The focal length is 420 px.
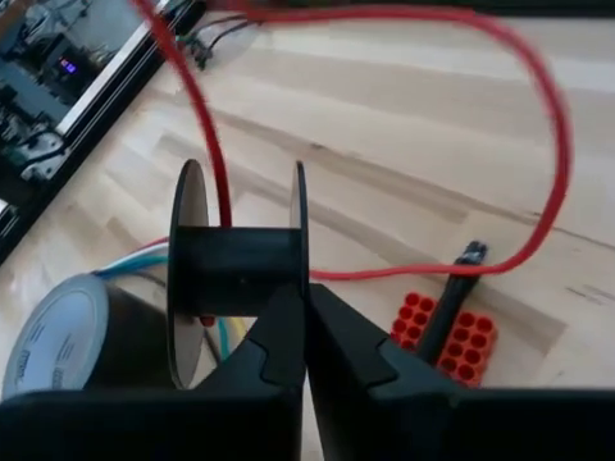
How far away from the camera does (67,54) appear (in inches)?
85.59

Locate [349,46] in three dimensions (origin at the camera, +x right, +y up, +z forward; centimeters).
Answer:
(3.7, 16.9, 38.4)

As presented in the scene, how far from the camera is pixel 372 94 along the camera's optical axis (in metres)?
0.339

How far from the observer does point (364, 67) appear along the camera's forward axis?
1.178ft

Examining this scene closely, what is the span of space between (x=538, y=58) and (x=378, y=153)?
0.115 m

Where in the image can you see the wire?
(560,126)

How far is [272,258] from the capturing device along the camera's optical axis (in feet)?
0.372

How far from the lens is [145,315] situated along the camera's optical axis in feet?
0.931

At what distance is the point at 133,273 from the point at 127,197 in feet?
0.374

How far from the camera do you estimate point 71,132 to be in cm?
56.3

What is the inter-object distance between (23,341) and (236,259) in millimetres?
264

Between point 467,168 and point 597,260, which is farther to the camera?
point 467,168

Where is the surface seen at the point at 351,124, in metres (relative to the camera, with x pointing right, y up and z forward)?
(0.034, 0.084, 0.334)

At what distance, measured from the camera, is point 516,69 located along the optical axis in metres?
0.285

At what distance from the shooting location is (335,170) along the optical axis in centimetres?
31.9

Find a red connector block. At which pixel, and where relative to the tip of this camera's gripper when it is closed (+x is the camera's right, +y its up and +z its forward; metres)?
[470, 346], offset (0.077, -0.037, 0.093)

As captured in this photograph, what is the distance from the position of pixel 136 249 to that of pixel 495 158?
1.037 feet

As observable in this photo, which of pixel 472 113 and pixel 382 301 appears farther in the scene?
pixel 472 113

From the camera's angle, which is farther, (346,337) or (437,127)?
(437,127)
